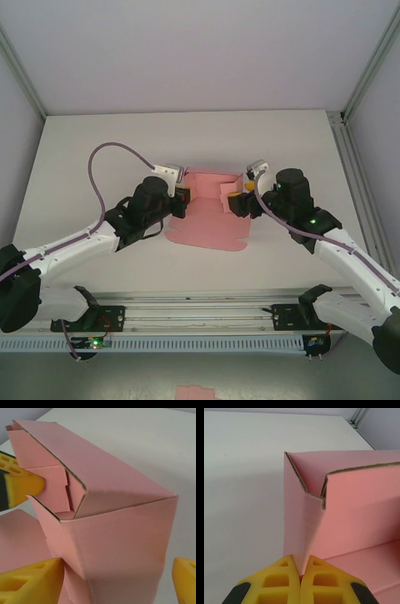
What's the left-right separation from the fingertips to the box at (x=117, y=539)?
Left: 0.1 centimetres.
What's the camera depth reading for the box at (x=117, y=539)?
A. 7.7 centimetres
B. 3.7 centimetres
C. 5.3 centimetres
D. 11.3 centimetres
A
